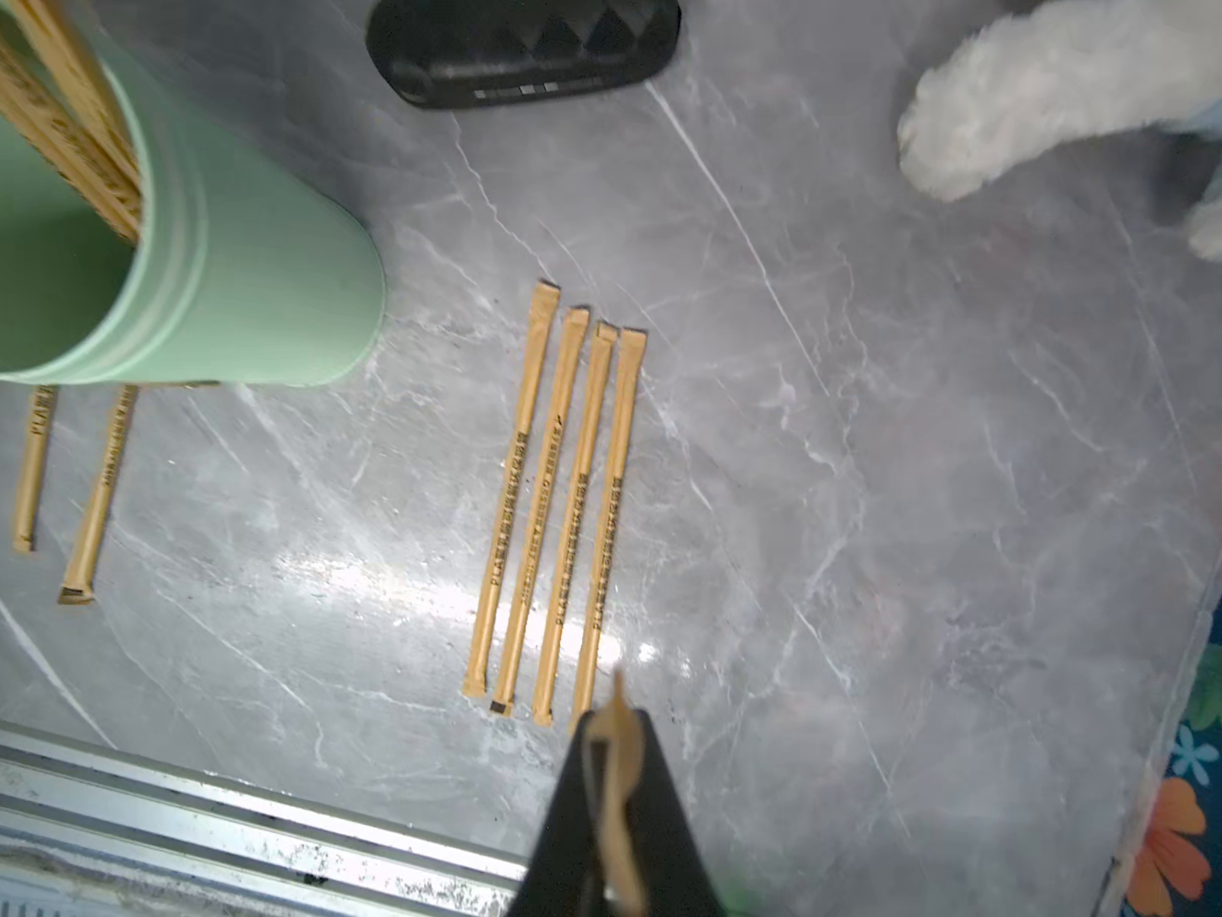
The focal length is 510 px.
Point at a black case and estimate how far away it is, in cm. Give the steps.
Position in the image: (457, 52)
Edges: (370, 54), (673, 54)
Apparent size = 673 - 370 = 303 px
Real size ~ 15.9 cm
Distance = focal length * real size / apparent size = 510 * 15.9 / 303 = 26.8 cm
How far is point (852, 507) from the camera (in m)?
0.32
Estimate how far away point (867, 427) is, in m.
0.31
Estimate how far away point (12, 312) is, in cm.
18.9
